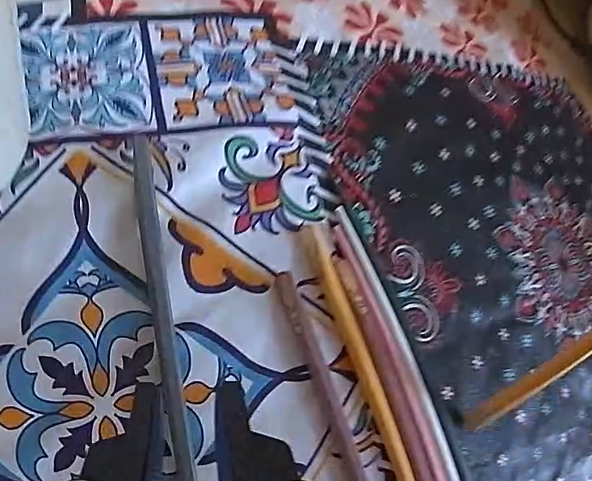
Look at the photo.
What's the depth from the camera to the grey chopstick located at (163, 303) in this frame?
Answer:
The depth is 0.166 m.
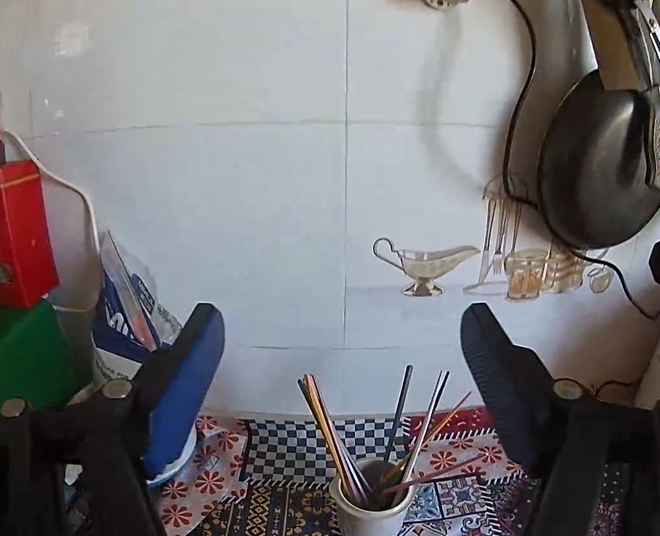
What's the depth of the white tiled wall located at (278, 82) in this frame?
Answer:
The depth is 0.396 m.
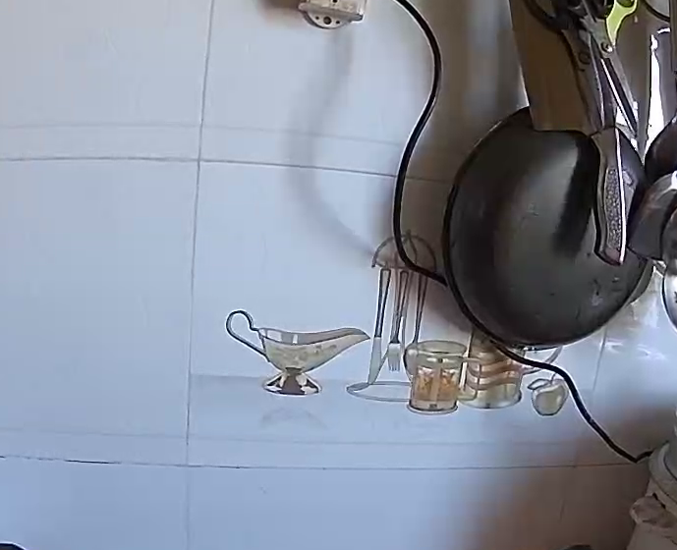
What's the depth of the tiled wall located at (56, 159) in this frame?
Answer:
The depth is 0.499 m.
